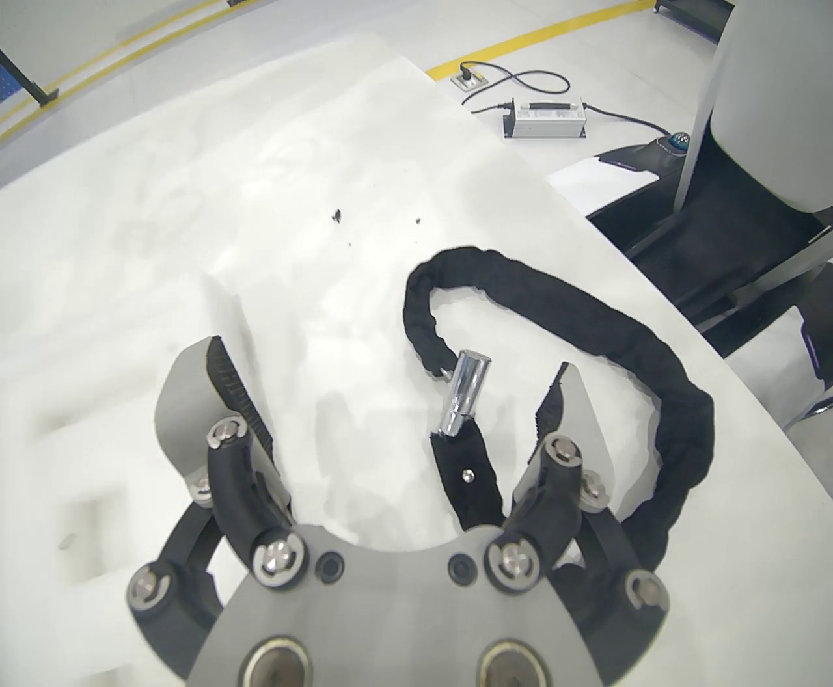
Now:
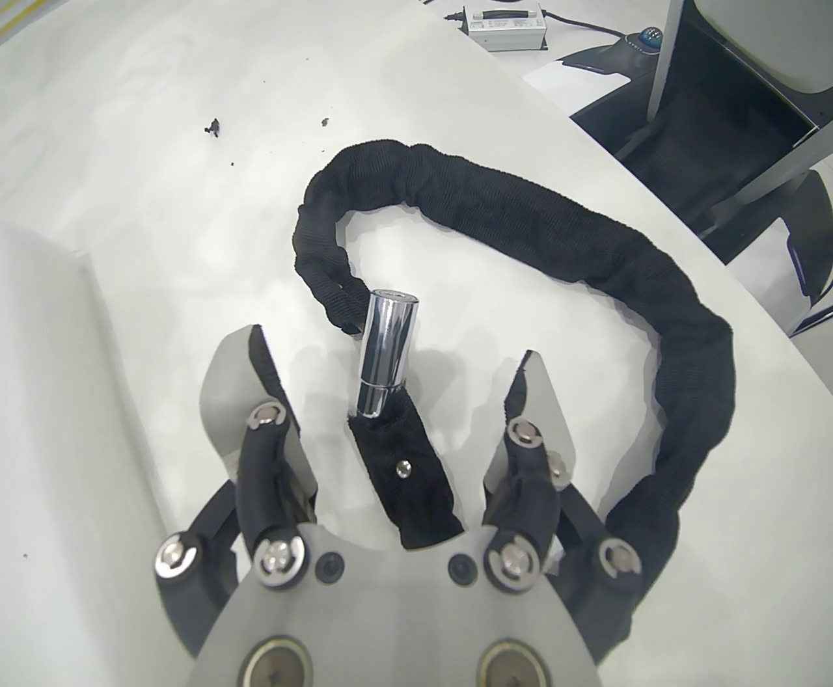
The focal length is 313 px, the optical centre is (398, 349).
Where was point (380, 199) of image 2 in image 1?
[459, 283]
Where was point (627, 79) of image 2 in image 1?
[656, 177]
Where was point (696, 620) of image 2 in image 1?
[684, 623]
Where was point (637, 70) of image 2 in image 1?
[665, 169]
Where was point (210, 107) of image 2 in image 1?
[333, 199]
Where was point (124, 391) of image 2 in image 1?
[261, 399]
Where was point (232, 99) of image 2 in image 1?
[349, 194]
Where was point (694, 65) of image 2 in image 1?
[714, 173]
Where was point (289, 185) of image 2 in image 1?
[390, 264]
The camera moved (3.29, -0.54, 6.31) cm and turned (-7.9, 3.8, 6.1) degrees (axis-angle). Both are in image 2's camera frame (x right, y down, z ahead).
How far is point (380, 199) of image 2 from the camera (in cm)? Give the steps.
In image 1: (459, 283)
Lens distortion: small
Without the rotation = (459, 283) rotated by (7.9, -3.8, -6.1) degrees = (430, 232)
Disparity in x = 430 - 380 = 50 px
Pixels from centre = 430 - 398 = 32 px
Depth = (focal length · move right - pixels from centre · move ahead) / disparity = (313 · 3.29 - 32 · 6.31) / 50 = (1029.77 - 201.92) / 50 = 827.85 / 50 = 16.6 cm
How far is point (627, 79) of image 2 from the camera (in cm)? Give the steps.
In image 1: (656, 177)
Lens distortion: too large to triangulate
Depth by eye ≈ 46.5 cm
